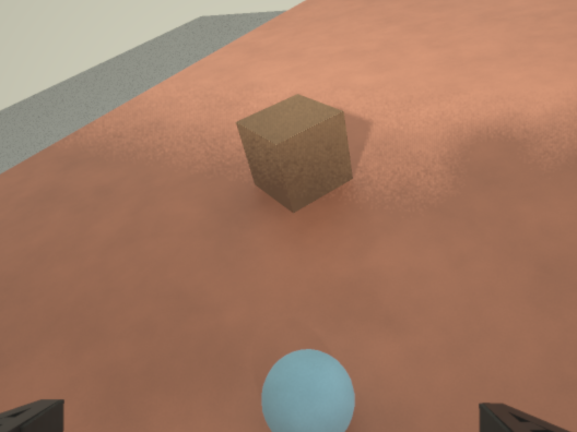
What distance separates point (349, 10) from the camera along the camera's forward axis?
0.78m

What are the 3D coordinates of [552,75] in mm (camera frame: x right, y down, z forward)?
(263, -140, 412)

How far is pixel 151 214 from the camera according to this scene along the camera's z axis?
361mm

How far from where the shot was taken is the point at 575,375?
0.18 metres

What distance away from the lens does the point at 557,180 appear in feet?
0.94

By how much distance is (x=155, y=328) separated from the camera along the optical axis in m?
0.26

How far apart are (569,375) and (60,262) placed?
33.8cm

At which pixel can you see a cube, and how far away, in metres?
[296, 151], 0.297 metres

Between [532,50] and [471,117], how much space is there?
6.76 inches

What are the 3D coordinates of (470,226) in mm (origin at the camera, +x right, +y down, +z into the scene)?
(118, 7, 271)

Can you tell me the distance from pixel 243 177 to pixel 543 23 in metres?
0.45

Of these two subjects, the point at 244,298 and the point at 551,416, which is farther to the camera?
the point at 244,298

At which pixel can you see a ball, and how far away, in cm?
(307, 399), 16.3 cm

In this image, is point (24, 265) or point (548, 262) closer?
point (548, 262)

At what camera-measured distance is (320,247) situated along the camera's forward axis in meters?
0.28

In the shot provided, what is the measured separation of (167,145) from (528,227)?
35.8 cm

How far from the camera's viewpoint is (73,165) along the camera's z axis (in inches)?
18.63

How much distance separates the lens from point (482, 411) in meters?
0.10
